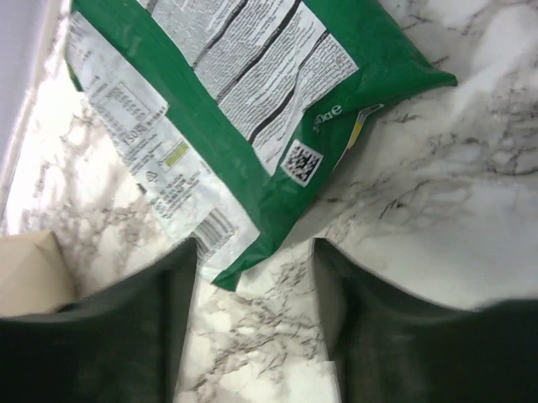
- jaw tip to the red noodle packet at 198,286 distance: Not visible.
